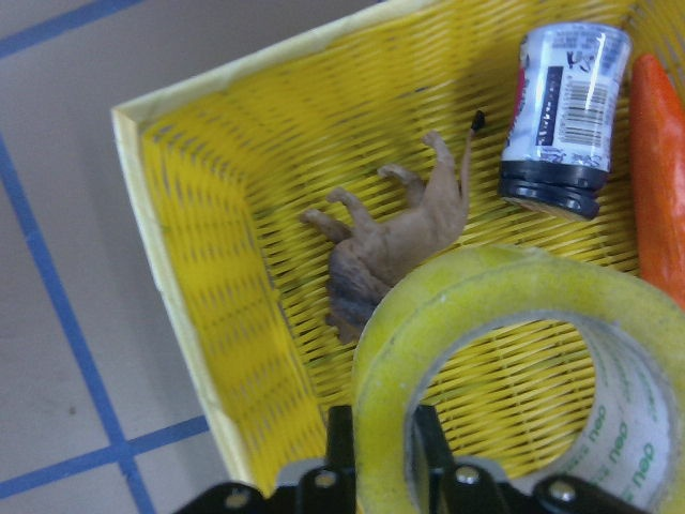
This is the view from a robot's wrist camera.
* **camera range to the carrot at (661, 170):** 0.239 metres
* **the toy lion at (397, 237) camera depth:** 0.242 metres
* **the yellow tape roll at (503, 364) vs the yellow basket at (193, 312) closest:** the yellow basket
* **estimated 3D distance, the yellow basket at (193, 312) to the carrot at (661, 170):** 0.231 metres
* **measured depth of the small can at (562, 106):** 0.222 metres
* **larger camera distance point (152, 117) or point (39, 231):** point (39, 231)
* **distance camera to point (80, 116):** 0.278 metres
